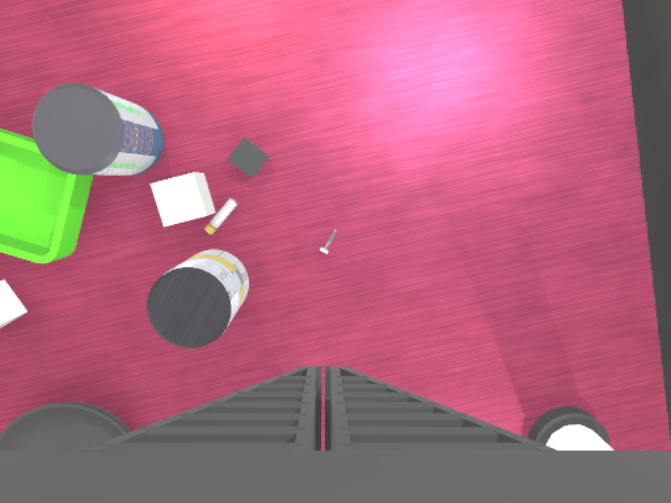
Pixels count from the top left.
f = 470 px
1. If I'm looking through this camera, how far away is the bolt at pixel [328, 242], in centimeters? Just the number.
51
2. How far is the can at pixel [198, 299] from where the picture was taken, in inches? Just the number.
16
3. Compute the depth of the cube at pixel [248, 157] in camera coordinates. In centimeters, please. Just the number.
47
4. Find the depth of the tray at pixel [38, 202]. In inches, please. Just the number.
20
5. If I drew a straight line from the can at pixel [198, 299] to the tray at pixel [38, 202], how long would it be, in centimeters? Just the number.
23
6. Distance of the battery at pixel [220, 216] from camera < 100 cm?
yes
